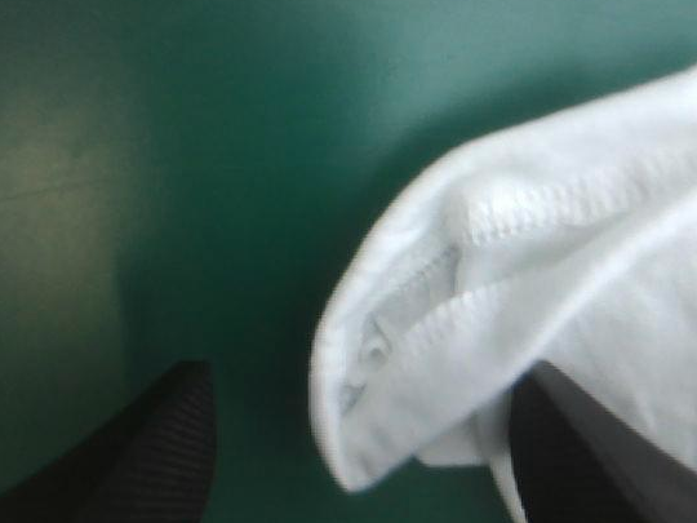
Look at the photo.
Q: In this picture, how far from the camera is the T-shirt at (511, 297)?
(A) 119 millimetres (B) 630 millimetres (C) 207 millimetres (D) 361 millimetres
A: A
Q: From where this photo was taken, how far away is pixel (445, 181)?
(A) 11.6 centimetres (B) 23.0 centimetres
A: A
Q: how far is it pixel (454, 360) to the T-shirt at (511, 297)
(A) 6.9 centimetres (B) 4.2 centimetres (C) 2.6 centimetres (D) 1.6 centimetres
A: D
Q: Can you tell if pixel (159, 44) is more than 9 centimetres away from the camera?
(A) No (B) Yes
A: B
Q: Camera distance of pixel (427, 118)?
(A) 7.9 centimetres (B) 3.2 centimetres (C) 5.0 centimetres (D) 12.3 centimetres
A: D
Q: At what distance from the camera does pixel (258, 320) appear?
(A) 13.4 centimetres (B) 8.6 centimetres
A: A
